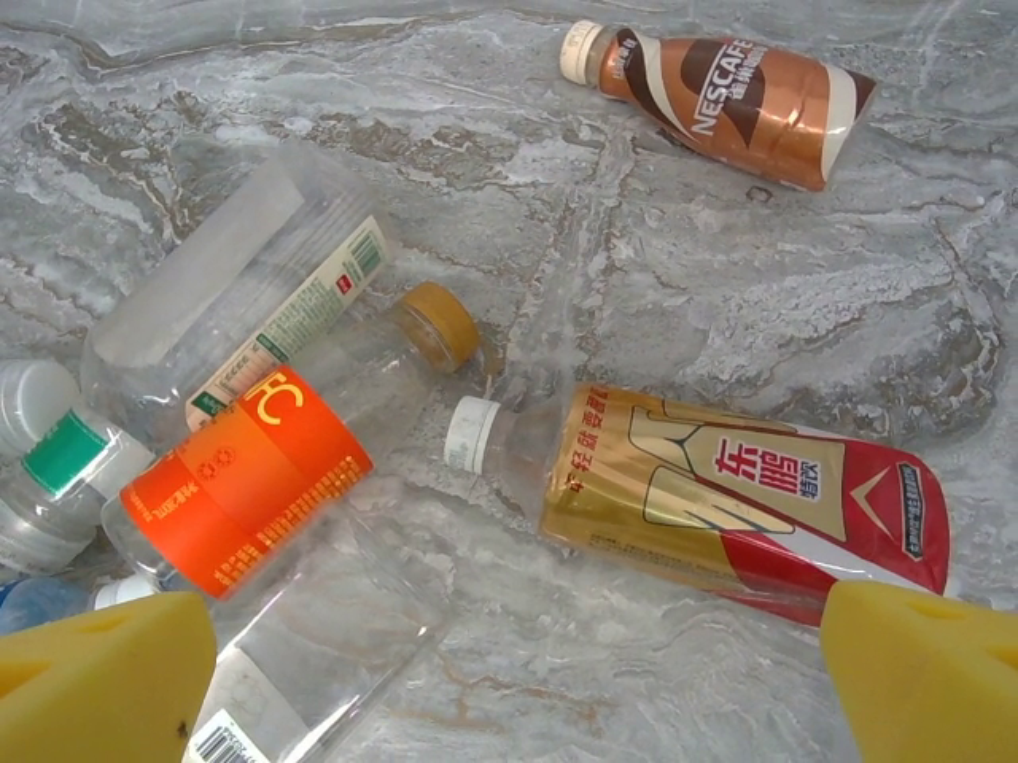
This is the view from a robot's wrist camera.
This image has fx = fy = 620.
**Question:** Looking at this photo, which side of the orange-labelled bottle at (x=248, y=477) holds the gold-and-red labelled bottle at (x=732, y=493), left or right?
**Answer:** Right

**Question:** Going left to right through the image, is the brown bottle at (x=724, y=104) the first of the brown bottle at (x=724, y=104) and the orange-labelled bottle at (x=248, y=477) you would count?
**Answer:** No

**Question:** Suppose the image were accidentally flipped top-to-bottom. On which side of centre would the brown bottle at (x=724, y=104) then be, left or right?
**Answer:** Right

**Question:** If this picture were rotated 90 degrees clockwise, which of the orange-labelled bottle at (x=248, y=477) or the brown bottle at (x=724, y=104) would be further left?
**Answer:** The orange-labelled bottle

